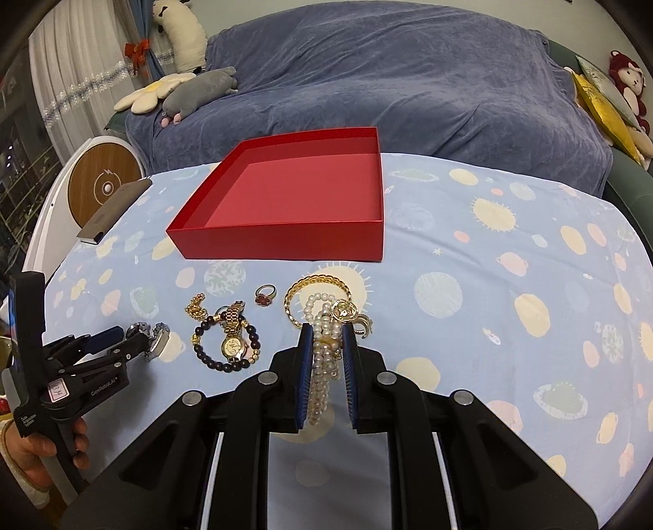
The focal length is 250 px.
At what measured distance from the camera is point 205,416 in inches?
2.38

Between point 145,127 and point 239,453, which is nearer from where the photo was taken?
point 239,453

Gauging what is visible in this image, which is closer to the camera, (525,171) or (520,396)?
(520,396)

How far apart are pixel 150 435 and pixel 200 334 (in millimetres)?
179

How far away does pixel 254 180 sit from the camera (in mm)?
381

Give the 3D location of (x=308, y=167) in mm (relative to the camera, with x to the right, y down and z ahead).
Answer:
(-29, -155, 380)

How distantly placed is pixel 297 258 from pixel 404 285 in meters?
0.107

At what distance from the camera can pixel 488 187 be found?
30.4 cm

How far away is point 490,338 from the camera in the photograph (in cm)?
17.1

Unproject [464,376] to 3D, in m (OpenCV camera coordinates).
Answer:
(0.105, 0.085, 0.157)

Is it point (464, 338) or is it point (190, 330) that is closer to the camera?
point (464, 338)

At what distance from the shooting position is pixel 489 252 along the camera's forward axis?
0.748 ft

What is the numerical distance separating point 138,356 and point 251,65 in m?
1.515

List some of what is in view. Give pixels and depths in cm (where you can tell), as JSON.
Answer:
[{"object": "red box", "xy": [285, 237], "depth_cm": 22.9}, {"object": "pearl strand", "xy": [322, 359]}]

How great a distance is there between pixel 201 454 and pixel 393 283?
0.202 meters

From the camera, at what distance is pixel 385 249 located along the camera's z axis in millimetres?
250

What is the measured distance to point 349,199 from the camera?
0.310 m

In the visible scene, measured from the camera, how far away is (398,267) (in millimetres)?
234
